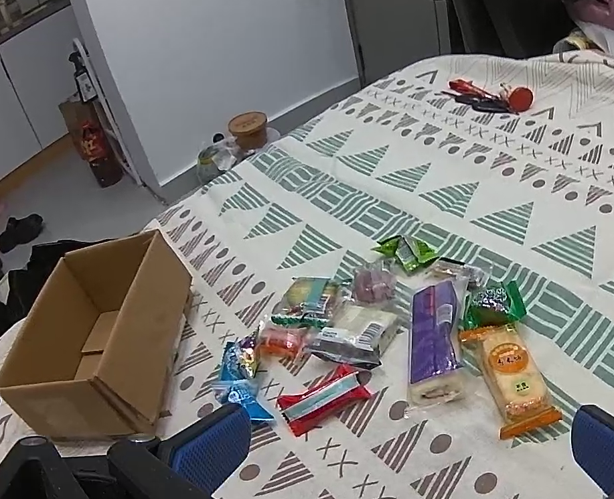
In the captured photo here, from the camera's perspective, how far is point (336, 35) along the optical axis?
6.117 feet

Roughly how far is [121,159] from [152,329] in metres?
1.671

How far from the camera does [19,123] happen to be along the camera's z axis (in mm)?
2352

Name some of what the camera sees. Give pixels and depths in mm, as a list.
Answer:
- empty cardboard box (88, 341): 583 mm

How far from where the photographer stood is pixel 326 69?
191.6 cm

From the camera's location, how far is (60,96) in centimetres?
242.9

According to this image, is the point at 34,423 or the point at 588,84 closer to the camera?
the point at 34,423

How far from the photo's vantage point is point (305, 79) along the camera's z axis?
6.156 ft

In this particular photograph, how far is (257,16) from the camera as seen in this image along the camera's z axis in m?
1.649

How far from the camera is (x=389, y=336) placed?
0.442 m

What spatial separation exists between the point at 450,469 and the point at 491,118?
1.826 ft

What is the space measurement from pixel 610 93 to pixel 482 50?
0.334m

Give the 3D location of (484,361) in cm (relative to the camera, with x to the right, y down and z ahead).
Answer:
(14.0, 8.9, 37.3)

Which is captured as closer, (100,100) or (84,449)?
(84,449)

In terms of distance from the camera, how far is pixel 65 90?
7.982ft

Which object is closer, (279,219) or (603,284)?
(603,284)

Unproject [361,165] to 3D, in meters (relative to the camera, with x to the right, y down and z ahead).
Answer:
(0.075, -0.119, 0.700)

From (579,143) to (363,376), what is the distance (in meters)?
0.452
